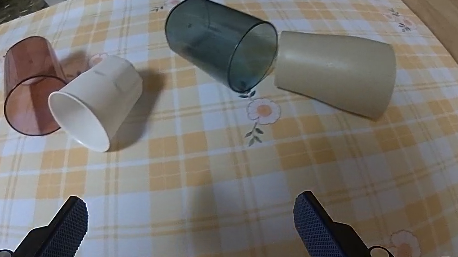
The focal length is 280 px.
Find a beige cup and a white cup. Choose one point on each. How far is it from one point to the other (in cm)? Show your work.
Beige cup: pixel (336, 72), depth: about 20.1 cm
White cup: pixel (99, 102), depth: about 19.7 cm
Difference across the image: about 18.8 cm
Depth difference = 20.1 - 19.7 = 0.4 cm
Straight-line distance = sqrt(difference across the image^2 + depth difference^2) = sqrt(18.8^2 + 0.4^2) = 18.8 cm
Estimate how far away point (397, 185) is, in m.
0.185
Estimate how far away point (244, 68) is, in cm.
23.4
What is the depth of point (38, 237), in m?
0.078
